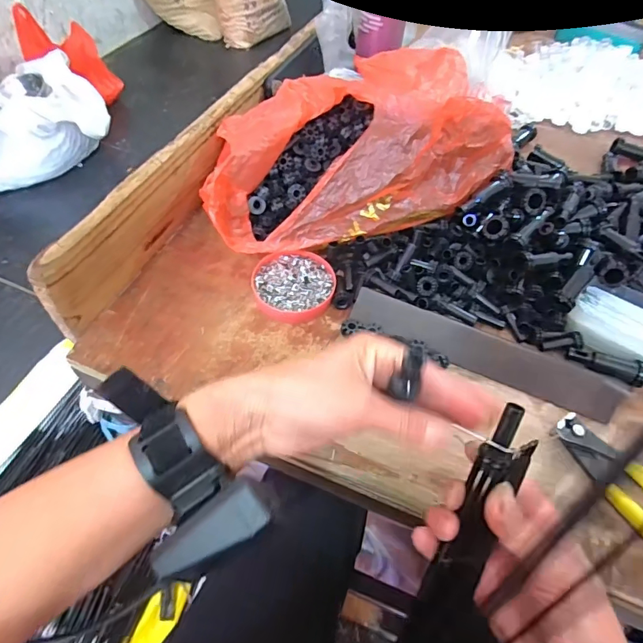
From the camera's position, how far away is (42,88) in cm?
165.3

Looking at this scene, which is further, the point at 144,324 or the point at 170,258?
the point at 170,258

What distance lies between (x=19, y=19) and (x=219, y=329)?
1950 mm

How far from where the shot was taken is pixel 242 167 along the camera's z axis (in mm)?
459

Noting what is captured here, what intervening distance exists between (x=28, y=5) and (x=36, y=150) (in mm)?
766

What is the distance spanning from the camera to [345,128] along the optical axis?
1.694 feet

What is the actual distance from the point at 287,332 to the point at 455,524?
0.750 feet

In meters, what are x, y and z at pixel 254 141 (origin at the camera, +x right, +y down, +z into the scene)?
(-0.069, -0.185, 0.462)

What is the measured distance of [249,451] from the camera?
26.9 cm

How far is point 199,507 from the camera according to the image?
246mm

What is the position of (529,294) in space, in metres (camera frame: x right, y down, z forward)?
(0.205, -0.027, 0.444)

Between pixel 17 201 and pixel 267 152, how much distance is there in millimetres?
1643

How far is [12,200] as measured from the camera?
1.671 metres

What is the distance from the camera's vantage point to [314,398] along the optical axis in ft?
0.817

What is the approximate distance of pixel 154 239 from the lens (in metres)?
0.465

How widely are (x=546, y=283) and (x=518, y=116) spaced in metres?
0.362

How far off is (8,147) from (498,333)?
1.827m

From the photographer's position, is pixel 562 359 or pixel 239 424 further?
pixel 562 359

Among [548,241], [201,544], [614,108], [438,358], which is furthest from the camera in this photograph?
[614,108]

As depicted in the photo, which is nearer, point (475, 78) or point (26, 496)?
point (26, 496)

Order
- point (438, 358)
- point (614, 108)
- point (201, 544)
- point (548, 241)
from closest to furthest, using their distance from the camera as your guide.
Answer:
point (201, 544), point (438, 358), point (548, 241), point (614, 108)

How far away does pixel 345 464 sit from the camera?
35.7cm

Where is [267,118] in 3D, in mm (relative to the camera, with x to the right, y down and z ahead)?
(-57, -216, 479)
